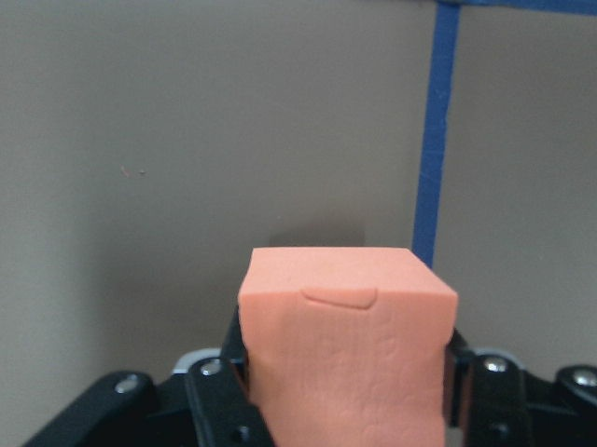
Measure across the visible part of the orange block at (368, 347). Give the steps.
True size ≈ 5.6 cm
Edges: (246, 347), (444, 347)
Size in the image = 444 − 246 = 198 px
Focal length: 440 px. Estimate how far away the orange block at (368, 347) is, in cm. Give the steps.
Depth = focal length × true size ÷ size in the image = 440 × 5.6 ÷ 198 = 12.4 cm
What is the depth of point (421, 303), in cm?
12.2
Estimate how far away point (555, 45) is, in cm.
18.1
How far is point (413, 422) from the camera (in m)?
0.128
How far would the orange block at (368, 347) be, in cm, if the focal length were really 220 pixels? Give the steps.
Depth = focal length × true size ÷ size in the image = 220 × 5.6 ÷ 198 = 6.2 cm
